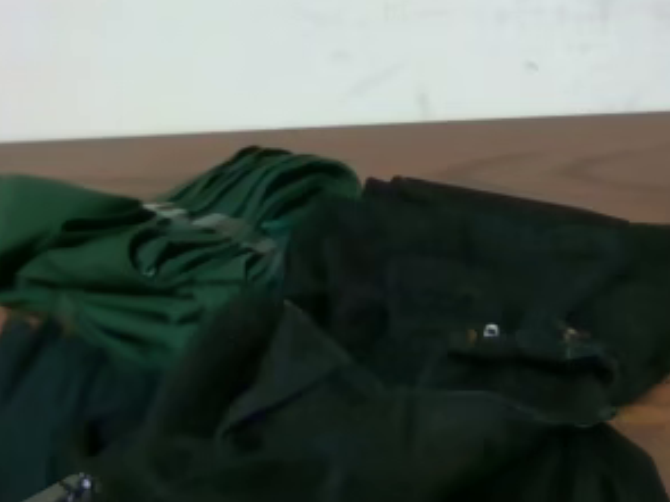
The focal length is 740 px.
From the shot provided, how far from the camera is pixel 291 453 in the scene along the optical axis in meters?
0.238

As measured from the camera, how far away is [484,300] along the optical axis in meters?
0.324

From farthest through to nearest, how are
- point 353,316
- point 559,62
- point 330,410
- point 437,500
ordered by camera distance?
point 559,62 → point 353,316 → point 330,410 → point 437,500

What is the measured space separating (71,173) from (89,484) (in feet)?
1.780

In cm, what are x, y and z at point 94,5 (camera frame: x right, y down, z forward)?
(-17.8, -18.5, 58.8)

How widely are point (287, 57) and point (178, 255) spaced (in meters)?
0.241

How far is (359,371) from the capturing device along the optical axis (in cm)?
28.1

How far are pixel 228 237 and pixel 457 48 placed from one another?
0.839ft

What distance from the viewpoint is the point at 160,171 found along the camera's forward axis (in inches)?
23.32

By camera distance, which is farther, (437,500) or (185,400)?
(185,400)

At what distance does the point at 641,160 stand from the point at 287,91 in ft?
0.917

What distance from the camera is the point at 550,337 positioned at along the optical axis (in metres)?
0.289

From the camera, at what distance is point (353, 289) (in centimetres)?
33.1

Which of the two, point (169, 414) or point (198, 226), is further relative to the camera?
point (198, 226)

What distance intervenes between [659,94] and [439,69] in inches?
6.96

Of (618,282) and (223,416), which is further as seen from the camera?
(618,282)

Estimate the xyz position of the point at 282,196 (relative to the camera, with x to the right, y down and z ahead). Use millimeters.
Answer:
(-28, -31, 433)

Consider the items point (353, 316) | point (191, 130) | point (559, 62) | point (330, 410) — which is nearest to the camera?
point (330, 410)

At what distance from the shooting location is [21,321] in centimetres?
37.9

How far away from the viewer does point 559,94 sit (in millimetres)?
564

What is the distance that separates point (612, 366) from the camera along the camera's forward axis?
0.894 ft

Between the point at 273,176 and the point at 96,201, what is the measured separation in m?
0.098

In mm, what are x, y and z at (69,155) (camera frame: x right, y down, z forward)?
(-213, -78, 640)
